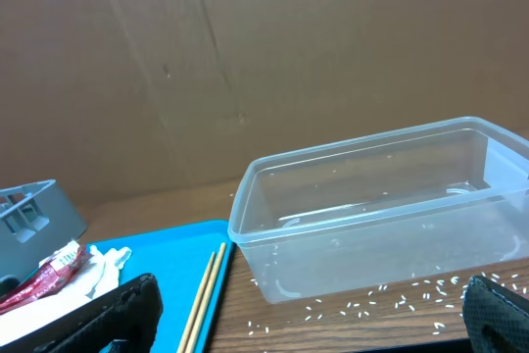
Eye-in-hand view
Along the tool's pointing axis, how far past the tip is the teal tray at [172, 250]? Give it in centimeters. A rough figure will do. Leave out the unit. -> 30
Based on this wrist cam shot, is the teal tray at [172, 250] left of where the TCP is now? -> yes
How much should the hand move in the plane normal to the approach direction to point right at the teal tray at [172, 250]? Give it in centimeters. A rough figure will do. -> left: 20 / down: 22
